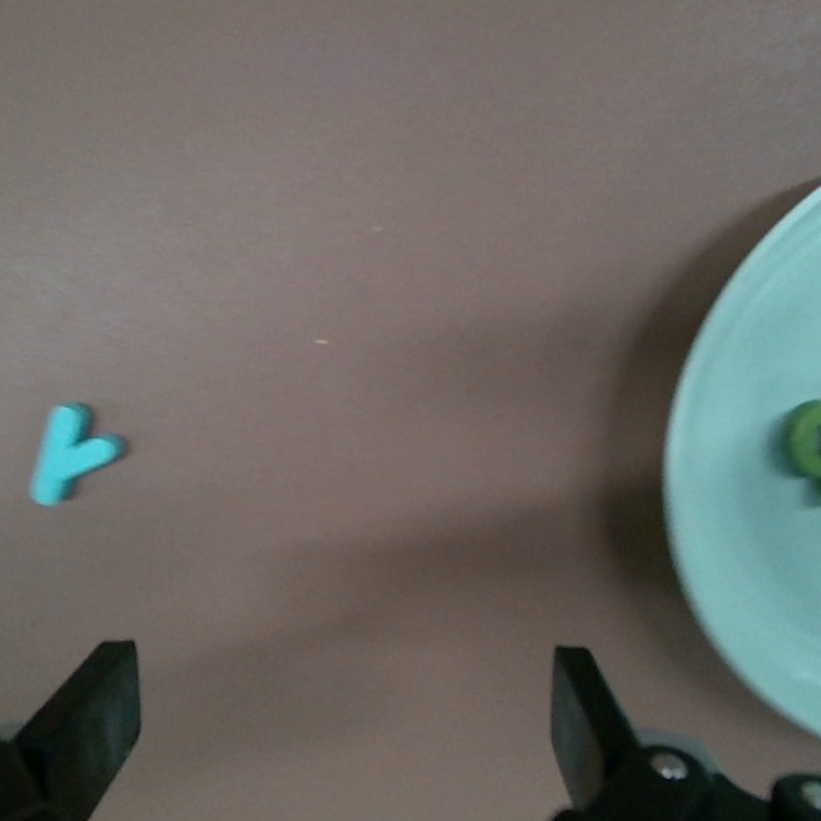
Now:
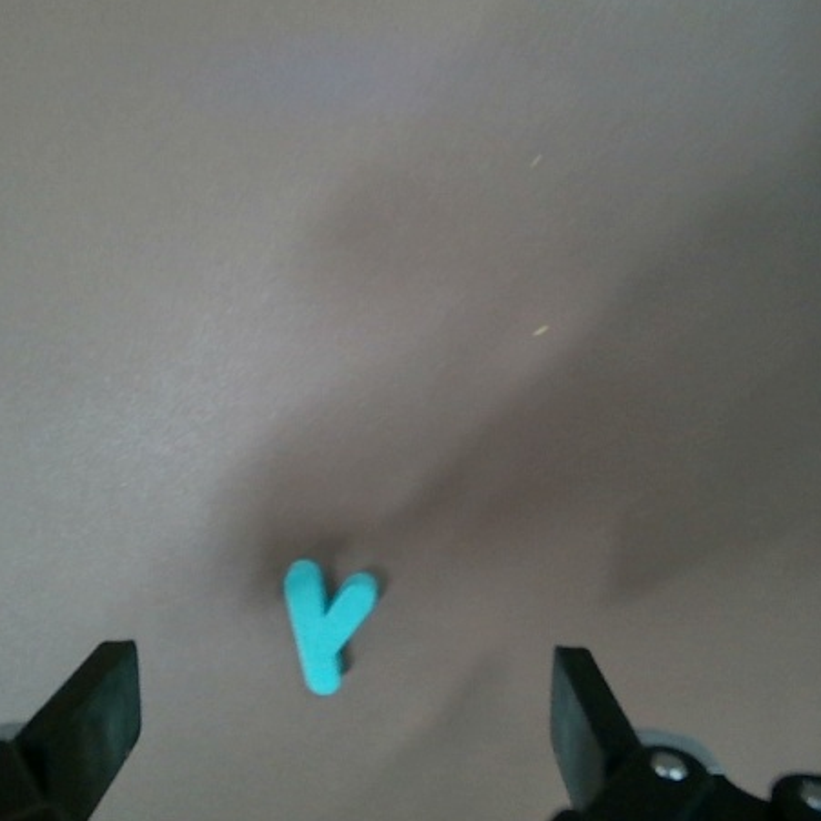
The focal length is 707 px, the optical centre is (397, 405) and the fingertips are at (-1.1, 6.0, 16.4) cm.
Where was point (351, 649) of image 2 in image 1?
[79, 483]
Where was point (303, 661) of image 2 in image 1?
[35, 472]
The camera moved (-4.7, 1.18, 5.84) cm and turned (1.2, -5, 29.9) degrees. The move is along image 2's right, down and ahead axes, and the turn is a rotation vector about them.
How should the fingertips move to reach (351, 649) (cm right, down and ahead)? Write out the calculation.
In image 1: (79, 483)
Lens distortion: small
Corrected for the turn = (79, 483) rotated by (-1.2, 5, -29.9) degrees = (228, 624)
Parallax in x = 228 − 351 = -123 px
Pixels from centre = 228 − 397 = -169 px
Depth = (focal length × move right − pixels from centre × move ahead) / parallax = (707 × (-4.7) − (-169) × 5.84) / (-123) = (-3322.9 − (-986.96)) / (-123) = -2335.94 / (-123) = 19.0 cm
Right of the camera = (x − centre x) × depth / focal length = (351 − 397) × 19.0 / 707 = -1.2 cm
Down from the camera = (y − centre y) × depth / focal length = (649 − 405) × 19.0 / 707 = 6.6 cm
From the fingertips = (right, down, depth) − fingertips = (-1.2, 6.6, 19.0) − (-1.1, 6.0, 16.4) = (-0.1, 0.6, 2.6) cm
Is that point where the fingertips would close? no
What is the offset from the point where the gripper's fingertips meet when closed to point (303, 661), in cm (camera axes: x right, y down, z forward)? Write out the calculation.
In image 1: (35, 472)
Lens distortion: small
Corrected for the turn = (35, 472) rotated by (-1.2, 5, -29.9) degrees = (187, 635)
Parallax in x = 187 − 303 = -116 px
Pixels from centre = 187 − 397 = -210 px
Depth = (focal length × move right − pixels from centre × move ahead) / parallax = (707 × (-4.7) − (-210) × 5.84) / (-116) = (-3322.9 − (-1226.4)) / (-116) = -2096.5 / (-116) = 18.1 cm
Right of the camera = (x − centre x) × depth / focal length = (303 − 397) × 18.1 / 707 = -2.4 cm
Down from the camera = (y − centre y) × depth / focal length = (661 − 405) × 18.1 / 707 = 6.6 cm
From the fingertips = (right, down, depth) − fingertips = (-2.4, 6.6, 18.1) − (-1.1, 6.0, 16.4) = (-1.3, 0.6, 1.7) cm
Is that point where the fingertips would close? no
